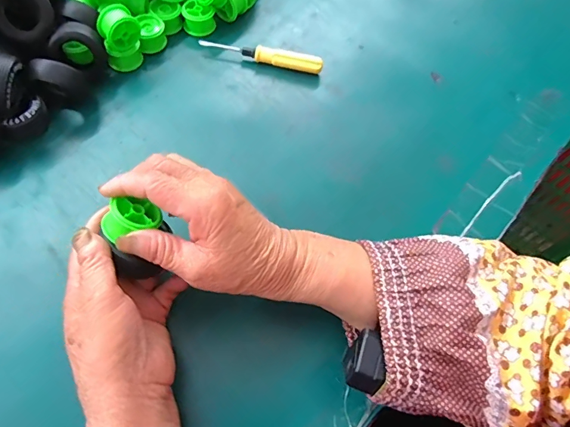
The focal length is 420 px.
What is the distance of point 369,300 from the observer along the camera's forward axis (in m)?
0.265

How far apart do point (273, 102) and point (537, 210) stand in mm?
828

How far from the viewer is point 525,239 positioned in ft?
3.633

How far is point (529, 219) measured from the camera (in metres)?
1.025

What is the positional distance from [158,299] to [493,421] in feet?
0.732

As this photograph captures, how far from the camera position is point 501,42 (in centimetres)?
48.4

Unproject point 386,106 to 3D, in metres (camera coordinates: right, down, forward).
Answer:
(0.099, -0.105, 0.426)

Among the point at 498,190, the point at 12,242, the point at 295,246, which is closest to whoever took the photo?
the point at 295,246

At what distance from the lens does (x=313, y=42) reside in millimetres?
455

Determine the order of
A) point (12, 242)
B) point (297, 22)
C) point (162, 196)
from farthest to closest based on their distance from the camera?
point (297, 22) → point (12, 242) → point (162, 196)

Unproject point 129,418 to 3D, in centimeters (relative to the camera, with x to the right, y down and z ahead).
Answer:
(-8.4, 11.0, 21.4)

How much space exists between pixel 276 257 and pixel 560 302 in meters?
0.165

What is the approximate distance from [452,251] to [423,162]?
0.449ft

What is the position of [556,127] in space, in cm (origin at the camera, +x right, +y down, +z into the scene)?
(26.0, -8.2, 42.5)

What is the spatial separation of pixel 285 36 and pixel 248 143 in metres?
0.146

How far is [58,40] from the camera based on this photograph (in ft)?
1.201

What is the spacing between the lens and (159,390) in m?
0.237

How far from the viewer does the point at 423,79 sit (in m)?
0.449

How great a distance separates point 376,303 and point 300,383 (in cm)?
12.1

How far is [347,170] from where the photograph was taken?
37.5 centimetres

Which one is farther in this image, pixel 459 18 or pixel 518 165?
pixel 459 18

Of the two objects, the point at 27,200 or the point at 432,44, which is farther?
the point at 432,44

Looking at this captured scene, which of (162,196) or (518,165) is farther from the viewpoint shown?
(518,165)
